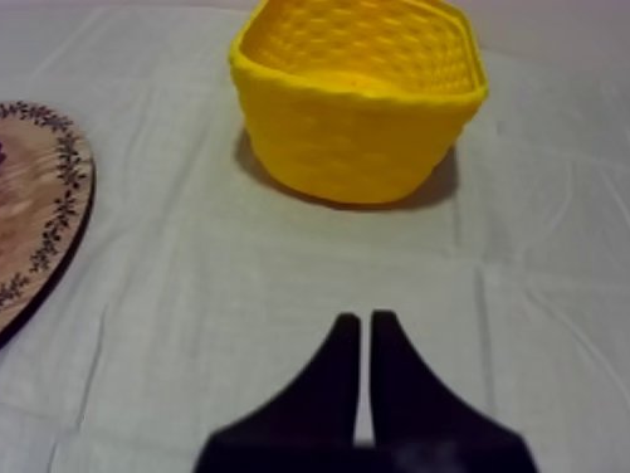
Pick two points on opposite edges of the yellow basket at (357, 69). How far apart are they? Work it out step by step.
Real span: about 16.0 cm
Opposite edges: (240, 101), (482, 101)
Apparent span = 482 - 240 = 242 px
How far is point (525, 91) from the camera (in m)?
0.552
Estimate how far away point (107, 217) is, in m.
0.314
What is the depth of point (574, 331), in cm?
33.0
